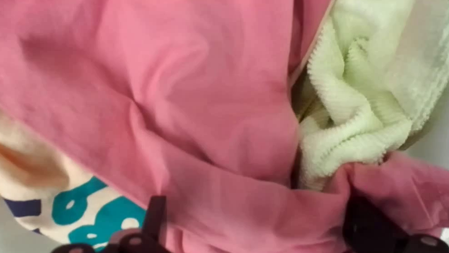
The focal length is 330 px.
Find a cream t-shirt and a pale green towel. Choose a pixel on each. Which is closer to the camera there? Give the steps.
Cream t-shirt: at (7, 167), depth ≈ 18.0 cm
Pale green towel: at (349, 109), depth ≈ 14.7 cm
Comparison: 14.7 < 18.0
Answer: pale green towel
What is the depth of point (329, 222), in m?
0.144
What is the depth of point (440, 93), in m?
0.137
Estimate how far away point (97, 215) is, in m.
0.207
